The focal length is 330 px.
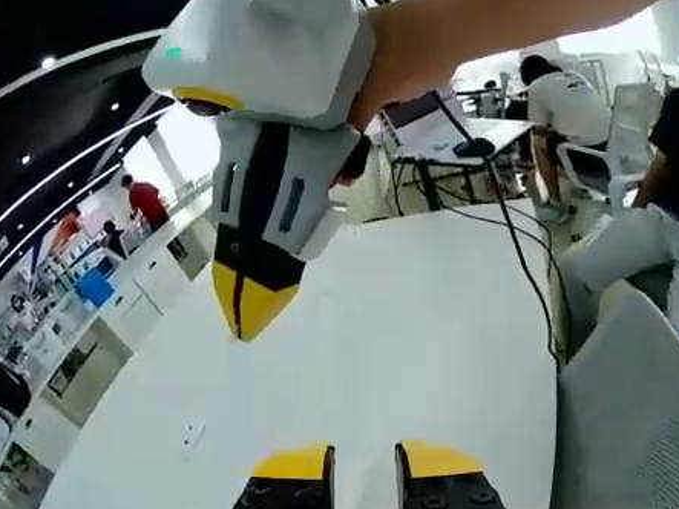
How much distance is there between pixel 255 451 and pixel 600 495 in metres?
0.470

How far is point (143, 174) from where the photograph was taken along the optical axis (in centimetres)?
568.0

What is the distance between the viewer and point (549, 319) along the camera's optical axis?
397mm

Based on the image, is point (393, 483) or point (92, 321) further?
point (92, 321)

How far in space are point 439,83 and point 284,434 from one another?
1.574ft

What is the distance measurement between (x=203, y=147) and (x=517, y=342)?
5.673 m

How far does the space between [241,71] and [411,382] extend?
1.423 feet

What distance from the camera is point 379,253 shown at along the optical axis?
0.757 meters

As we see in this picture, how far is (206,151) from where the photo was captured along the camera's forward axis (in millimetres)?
5040

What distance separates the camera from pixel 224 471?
409 millimetres

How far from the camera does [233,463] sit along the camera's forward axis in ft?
1.369

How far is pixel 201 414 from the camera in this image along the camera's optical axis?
54.4 centimetres

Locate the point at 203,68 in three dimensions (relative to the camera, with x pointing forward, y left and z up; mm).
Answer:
(81, 42, 58)

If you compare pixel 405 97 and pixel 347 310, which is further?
pixel 347 310

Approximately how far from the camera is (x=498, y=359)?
38.9 centimetres

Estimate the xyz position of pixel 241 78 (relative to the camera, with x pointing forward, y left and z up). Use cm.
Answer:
(8.5, 3.0, 5.4)
